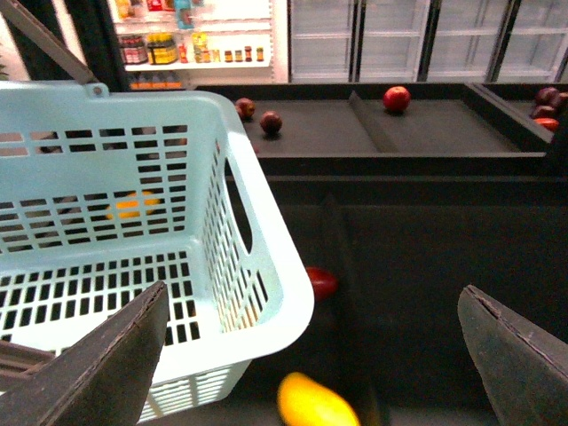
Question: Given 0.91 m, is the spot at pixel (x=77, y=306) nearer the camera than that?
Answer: yes

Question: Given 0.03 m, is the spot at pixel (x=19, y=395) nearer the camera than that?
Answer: no

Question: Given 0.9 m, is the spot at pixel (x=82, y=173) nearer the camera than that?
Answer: yes

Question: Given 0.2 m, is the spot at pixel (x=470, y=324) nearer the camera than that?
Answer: yes

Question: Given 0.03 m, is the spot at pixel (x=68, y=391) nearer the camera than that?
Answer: no

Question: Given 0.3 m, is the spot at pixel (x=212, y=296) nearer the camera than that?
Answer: no

